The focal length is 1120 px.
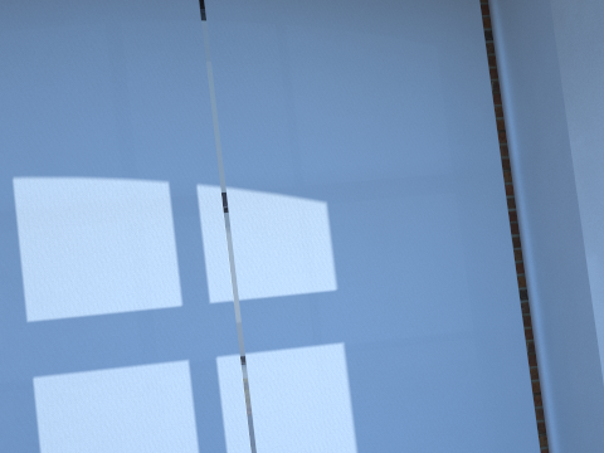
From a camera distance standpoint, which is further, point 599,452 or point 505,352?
point 505,352

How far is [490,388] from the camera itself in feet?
17.2

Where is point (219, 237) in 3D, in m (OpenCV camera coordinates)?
(-0.38, 0.05, 5.23)

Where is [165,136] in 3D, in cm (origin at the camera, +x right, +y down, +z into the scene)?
(-63, -41, 529)

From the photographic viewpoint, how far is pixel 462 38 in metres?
5.56

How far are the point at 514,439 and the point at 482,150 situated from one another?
1417mm

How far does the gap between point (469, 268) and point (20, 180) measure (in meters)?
2.13

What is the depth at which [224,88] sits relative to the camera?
17.6ft

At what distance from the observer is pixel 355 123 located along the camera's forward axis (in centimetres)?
541

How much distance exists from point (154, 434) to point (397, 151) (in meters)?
1.76

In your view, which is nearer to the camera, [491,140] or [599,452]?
[599,452]

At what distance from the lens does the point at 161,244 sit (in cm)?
519

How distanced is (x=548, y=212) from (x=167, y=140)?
1790 millimetres

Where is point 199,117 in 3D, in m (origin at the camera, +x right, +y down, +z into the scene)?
(-0.48, -0.50, 5.33)

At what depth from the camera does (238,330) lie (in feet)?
18.8

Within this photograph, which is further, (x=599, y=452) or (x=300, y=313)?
(x=300, y=313)

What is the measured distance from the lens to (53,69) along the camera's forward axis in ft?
17.3

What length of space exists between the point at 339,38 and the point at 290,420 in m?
1.85

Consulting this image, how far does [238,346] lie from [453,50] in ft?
5.90

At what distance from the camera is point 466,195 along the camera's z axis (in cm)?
542

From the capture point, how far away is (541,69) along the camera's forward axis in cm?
503
